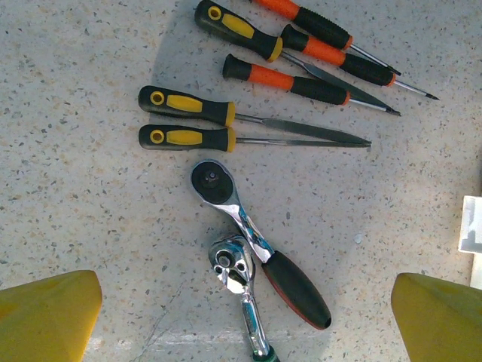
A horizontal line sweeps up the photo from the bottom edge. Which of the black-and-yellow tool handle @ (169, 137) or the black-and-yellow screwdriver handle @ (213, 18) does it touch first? the black-and-yellow tool handle
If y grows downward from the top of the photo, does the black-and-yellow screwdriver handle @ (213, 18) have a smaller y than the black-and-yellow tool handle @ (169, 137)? yes
